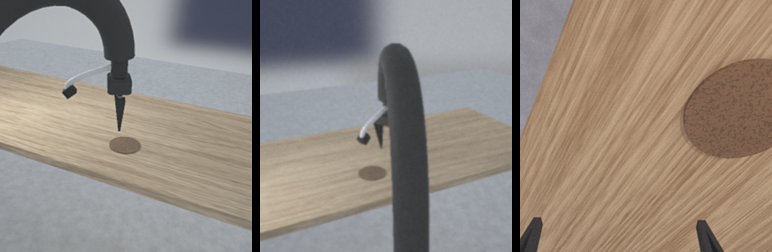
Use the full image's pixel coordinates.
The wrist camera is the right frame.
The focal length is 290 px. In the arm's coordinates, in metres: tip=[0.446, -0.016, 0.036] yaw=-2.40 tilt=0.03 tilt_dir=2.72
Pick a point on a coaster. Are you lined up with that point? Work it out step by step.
Coaster: pixel (736, 109)
Going straight down, the gripper lands at: (618, 79)
Offset right in the picture ≈ 0.102 m
Offset up in the picture ≈ -0.028 m
Picture right, in the arm's axes = (cos(yaw), sin(yaw)) = (cos(-2.40), sin(-2.40)) = (-0.737, -0.675)
Picture up, in the arm's axes = (-sin(yaw), cos(yaw)) = (0.675, -0.737)
Move = offset right × picture right + offset up × picture up = 0.102 × (-0.737, -0.675) + (-0.028) × (0.675, -0.737) = (-0.094, -0.048) m
New position = tip + move = (0.446, -0.016) + (-0.094, -0.048) = (0.352, -0.064) m
Distance to move = √((-0.094)² + (-0.048)²) = 0.106 m
Lined up (within 0.02 m)? 0.106 ≥ 0.02, so no
